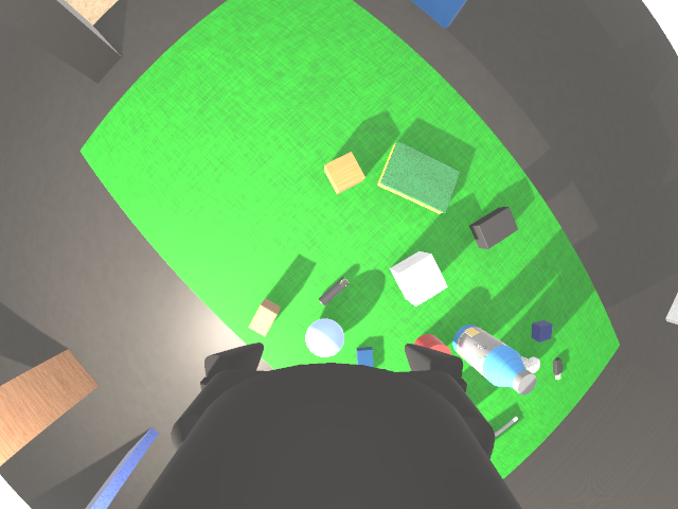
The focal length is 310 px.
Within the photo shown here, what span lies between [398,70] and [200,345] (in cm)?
144.5

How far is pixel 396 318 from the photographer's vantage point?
0.480 metres

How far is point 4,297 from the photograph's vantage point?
1.273 meters

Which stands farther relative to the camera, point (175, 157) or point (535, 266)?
point (535, 266)

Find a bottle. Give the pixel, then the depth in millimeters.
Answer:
(494, 360), 366 millimeters

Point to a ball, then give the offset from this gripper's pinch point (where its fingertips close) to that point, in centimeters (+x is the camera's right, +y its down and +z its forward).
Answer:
(324, 337), offset (-1.7, 6.5, 26.1)

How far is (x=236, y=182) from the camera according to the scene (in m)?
0.446

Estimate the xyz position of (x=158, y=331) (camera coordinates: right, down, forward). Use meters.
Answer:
(-0.920, 0.391, 1.382)

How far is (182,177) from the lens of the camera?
438 millimetres

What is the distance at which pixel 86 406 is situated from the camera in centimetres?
137.9

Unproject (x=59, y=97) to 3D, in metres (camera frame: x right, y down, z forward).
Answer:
(-1.731, -0.975, 1.213)

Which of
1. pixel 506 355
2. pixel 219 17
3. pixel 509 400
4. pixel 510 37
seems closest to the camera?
pixel 506 355

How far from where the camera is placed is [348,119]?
45.0cm

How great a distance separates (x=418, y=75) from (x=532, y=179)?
137.4 cm

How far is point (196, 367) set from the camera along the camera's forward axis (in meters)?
1.410

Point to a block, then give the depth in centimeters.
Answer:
[265,317], 42.2 centimeters

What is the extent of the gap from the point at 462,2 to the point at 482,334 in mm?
1549

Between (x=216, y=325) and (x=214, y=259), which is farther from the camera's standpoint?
(x=216, y=325)

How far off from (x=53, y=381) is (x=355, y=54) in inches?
77.57

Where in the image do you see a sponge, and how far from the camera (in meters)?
(418, 177), 0.439 meters

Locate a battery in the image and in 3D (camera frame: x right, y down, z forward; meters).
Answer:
[334,291], at (-0.007, 0.053, 0.455)

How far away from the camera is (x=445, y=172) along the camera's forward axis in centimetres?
44.1
